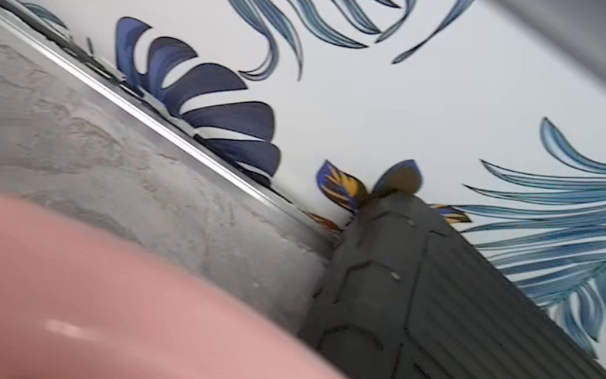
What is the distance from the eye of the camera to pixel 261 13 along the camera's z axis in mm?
429

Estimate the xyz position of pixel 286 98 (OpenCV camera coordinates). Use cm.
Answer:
(-1.8, -7.5, 47.8)

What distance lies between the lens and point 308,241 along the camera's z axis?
51.2 cm

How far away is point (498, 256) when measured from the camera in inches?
21.67

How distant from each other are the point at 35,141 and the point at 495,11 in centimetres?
33.1

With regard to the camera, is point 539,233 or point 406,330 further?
point 539,233

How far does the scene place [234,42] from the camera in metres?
0.448

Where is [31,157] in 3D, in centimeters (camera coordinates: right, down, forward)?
(-19.8, -2.3, 34.7)

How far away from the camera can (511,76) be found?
1.441ft

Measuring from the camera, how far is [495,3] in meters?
0.407

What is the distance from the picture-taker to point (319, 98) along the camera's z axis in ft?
1.553

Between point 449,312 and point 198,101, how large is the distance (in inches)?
10.32

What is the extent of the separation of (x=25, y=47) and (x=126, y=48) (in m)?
0.097

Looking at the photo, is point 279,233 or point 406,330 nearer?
point 406,330

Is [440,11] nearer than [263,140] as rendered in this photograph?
Yes

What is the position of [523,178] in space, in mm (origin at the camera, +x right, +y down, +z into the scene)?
(161, -8, 493)

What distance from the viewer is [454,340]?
0.416 m

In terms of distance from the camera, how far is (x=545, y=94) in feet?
1.460

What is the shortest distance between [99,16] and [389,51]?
0.814 ft

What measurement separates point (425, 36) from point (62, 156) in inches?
11.01

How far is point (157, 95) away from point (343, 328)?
0.271m
